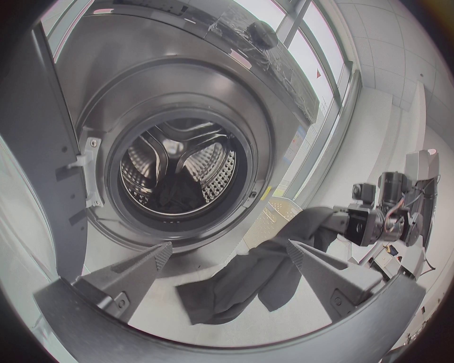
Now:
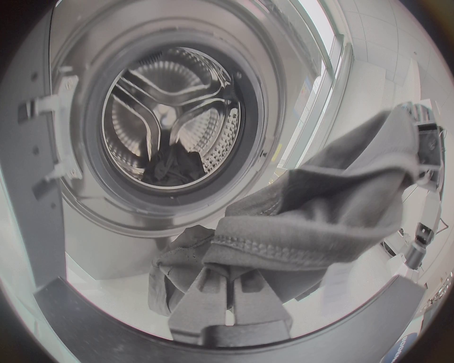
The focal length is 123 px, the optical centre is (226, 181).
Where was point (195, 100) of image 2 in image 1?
[201, 135]
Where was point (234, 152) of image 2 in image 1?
[229, 189]
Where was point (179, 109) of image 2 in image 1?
[186, 143]
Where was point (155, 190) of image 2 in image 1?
[159, 216]
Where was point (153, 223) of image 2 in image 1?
[154, 243]
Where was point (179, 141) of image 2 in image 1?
[184, 167]
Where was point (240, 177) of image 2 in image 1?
[230, 213]
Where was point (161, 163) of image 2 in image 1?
[166, 190]
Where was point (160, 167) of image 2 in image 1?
[165, 194]
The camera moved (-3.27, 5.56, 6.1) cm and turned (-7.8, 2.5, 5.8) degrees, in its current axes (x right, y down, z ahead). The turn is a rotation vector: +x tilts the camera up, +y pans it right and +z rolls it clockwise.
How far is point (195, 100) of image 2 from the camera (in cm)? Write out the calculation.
In image 1: (201, 135)
Lens distortion: too large to triangulate
Depth by eye: about 39.2 cm
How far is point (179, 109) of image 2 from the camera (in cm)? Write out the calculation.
In image 1: (186, 143)
Lens distortion: too large to triangulate
Depth by eye: about 37.6 cm
